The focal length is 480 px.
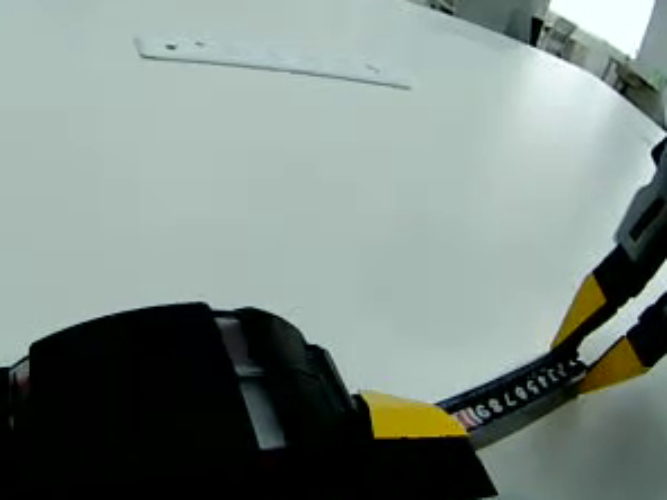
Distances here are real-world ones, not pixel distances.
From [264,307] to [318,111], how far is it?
0.194m

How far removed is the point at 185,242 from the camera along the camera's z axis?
20.8 cm

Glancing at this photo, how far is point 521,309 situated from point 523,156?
21.1 centimetres

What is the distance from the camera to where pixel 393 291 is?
0.234 m

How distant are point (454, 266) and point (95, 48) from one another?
0.304m

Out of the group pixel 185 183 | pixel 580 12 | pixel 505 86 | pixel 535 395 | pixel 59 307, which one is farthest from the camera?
pixel 580 12

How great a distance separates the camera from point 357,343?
203mm

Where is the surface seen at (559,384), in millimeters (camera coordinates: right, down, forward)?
(113, 67, 207)

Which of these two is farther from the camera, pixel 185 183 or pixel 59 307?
pixel 185 183

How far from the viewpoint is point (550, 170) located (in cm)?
42.3

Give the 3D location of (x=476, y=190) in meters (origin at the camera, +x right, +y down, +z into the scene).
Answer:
(0.106, -0.039, 0.339)

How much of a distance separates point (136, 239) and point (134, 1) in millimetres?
352

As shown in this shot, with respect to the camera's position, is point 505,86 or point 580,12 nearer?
point 505,86

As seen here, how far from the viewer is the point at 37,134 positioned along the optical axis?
0.725 feet

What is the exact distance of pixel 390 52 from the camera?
51.8 centimetres

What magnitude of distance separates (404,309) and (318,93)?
8.34 inches

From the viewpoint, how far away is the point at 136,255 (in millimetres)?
192

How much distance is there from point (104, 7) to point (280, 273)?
353 mm

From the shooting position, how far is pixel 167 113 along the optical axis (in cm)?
27.7

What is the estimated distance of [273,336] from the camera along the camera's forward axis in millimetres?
96

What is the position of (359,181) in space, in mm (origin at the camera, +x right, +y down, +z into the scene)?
(16, -41, 294)

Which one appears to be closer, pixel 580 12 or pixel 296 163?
pixel 296 163

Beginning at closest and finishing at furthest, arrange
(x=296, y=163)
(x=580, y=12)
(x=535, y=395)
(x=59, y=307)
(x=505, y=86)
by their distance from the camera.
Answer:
1. (x=59, y=307)
2. (x=535, y=395)
3. (x=296, y=163)
4. (x=505, y=86)
5. (x=580, y=12)
